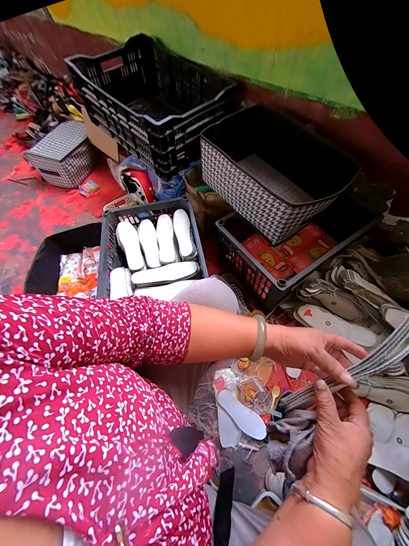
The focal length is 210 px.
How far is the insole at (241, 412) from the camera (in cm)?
66.5
